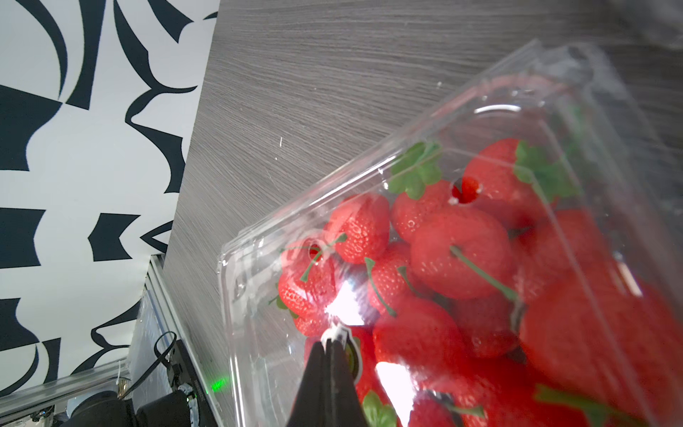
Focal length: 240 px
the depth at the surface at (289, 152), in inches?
About 9.9 in from the camera.

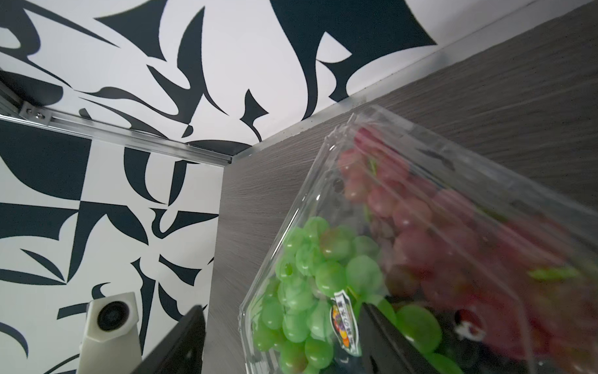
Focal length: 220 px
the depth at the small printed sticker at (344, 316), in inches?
About 4.4 in from the camera.

